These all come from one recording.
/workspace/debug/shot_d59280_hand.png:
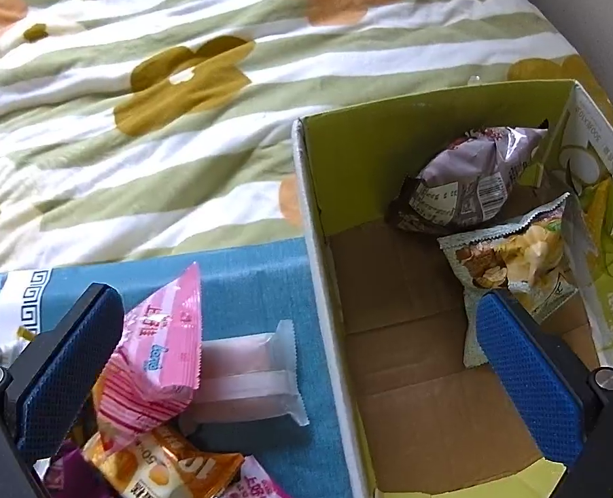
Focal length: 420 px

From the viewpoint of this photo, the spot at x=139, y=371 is 25.4 cm away.
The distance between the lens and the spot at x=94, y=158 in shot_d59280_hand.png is 69.2 cm.
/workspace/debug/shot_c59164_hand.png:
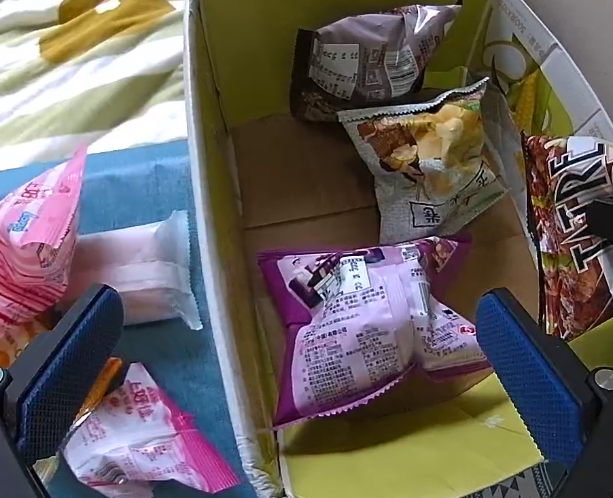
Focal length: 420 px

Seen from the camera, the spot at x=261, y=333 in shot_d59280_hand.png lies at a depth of 34.1 cm.
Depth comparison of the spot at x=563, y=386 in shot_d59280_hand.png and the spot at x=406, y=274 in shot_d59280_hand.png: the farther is the spot at x=406, y=274 in shot_d59280_hand.png.
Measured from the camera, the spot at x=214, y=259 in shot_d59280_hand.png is 40.9 cm away.
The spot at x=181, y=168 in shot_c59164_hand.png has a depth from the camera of 34.0 cm.
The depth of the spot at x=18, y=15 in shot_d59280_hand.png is 86.5 cm.
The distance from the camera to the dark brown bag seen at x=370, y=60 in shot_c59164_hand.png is 25.9 cm.
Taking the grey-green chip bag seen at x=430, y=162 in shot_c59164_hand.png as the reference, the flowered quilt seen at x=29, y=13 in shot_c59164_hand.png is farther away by 35.1 cm.
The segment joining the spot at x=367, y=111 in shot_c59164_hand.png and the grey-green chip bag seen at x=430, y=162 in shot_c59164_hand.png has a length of 5.5 cm.
